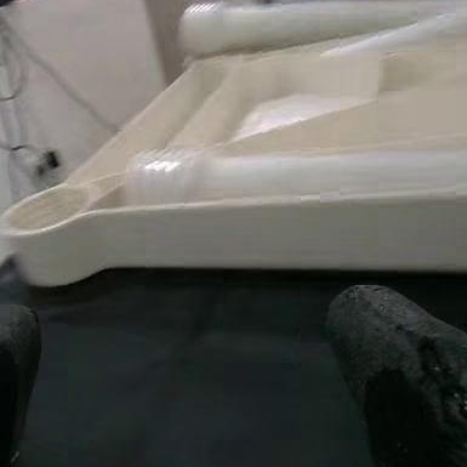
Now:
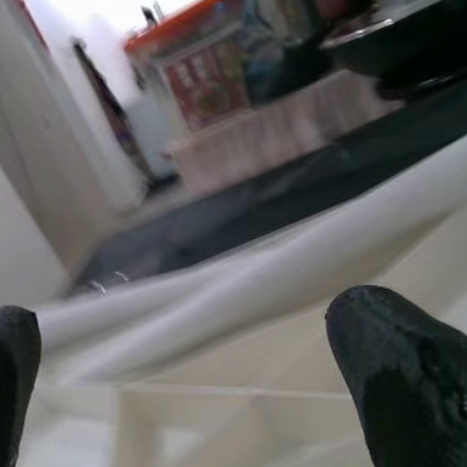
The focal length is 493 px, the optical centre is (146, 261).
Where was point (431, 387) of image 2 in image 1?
on the gripper
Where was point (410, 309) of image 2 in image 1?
on the gripper
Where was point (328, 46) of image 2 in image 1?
out of view
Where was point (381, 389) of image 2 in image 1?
on the gripper
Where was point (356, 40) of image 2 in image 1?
out of view
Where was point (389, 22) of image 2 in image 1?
out of view
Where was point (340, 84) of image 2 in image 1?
out of view
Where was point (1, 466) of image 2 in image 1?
on the gripper
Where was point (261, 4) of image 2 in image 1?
out of view
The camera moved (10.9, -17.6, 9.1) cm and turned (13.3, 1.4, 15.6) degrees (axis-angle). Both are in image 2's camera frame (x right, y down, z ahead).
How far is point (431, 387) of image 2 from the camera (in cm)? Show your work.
Match in image 1: it moves with the camera, so can't triangulate
Depth by eye: about 6.8 cm
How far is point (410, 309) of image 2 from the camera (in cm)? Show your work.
Match in image 1: it moves with the camera, so can't triangulate
Depth by eye: about 8.2 cm
